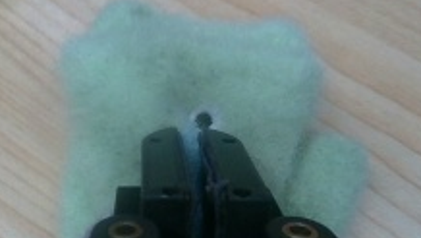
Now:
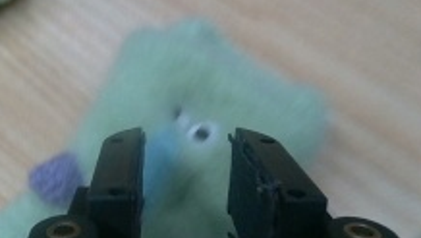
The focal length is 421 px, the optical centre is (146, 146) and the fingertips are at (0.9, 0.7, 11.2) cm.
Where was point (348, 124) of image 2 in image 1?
[369, 95]
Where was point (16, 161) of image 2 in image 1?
out of view
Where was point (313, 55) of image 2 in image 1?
[326, 19]
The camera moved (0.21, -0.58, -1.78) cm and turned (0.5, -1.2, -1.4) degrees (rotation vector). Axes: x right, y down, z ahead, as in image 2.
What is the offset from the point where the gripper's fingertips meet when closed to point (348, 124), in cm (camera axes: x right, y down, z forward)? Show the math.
Same point in image 1: (369, 95)
Lens distortion: small
Without the rotation = (369, 95) rotated by (-0.5, 1.2, 1.4) degrees = (381, 104)
Shift in x = 381 - 348 = 33 px
Pixels from centre = 381 - 146 = 235 px
Depth = (focal length * move right - pixels from centre * move ahead) / shift = (421 * 0.21 - 235 * (-1.78)) / 33 = (88.41 - (-418.3)) / 33 = 506.71 / 33 = 15.4 cm
Right of the camera = (x - centre x) * depth / focal length = (348 - 146) * 15.4 / 421 = 7.4 cm
Down from the camera = (y - centre y) * depth / focal length = (124 - 146) * 15.4 / 421 = -0.8 cm
Offset = (right, down, depth) - fingertips = (7.4, -0.8, 15.4) - (0.9, 0.7, 11.2) = (6.5, -1.5, 4.2) cm
Between the fingers? no
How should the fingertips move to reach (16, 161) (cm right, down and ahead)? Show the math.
Same point in image 1: out of view, so can't triangulate
Estimated depth ~ 14.6 cm
Right of the camera = (x - centre x) * depth / focal length = (16 - 146) * 14.6 / 421 = -4.5 cm
Down from the camera = (y - centre y) * depth / focal length = (161 - 146) * 14.6 / 421 = 0.5 cm
Offset = (right, down, depth) - fingertips = (-4.5, 0.5, 14.6) - (0.9, 0.7, 11.2) = (-5.4, -0.2, 3.4) cm
Between the fingers? no
